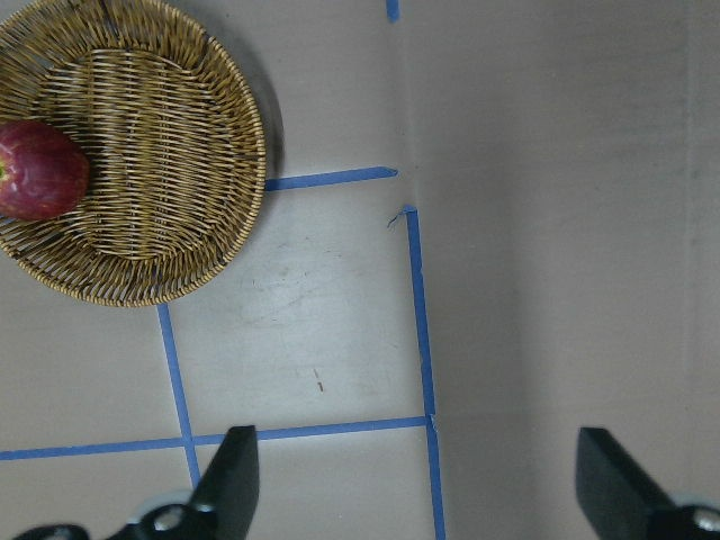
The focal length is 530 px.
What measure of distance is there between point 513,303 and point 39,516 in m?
0.519

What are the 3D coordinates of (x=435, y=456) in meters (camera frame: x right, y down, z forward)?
(0.064, 0.180, 0.505)

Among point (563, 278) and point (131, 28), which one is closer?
point (131, 28)

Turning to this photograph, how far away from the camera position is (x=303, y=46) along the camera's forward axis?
43.1cm

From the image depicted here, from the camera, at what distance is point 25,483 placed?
1.718ft

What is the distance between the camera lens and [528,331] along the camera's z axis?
0.477m

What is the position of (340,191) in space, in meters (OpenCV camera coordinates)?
(-0.026, -0.067, 0.456)

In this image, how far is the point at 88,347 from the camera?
491 millimetres

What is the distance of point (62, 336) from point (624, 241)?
1.700ft

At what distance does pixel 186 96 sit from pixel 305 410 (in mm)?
299

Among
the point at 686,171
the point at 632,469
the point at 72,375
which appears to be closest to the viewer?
the point at 632,469

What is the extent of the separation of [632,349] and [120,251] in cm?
46.8

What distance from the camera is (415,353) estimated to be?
0.484m

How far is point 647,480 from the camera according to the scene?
114 mm

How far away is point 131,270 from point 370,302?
211mm

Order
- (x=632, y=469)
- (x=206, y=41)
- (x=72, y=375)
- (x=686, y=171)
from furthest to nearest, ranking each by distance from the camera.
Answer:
(x=72, y=375)
(x=686, y=171)
(x=206, y=41)
(x=632, y=469)

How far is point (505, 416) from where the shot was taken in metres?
0.495

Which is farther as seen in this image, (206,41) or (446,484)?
(446,484)

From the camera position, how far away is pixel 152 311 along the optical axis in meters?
0.481

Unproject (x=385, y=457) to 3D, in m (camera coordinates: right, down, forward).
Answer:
(0.015, 0.181, 0.507)

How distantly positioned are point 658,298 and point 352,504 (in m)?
0.348

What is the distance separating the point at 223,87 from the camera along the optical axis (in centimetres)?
41.9

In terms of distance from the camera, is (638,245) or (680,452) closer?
(638,245)
